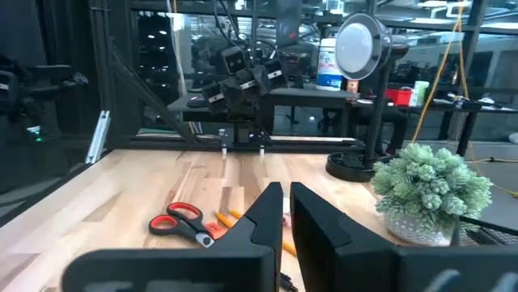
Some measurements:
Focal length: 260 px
delta to the scissors (gripper frame)	148 mm left, 191 mm down and 236 mm forward
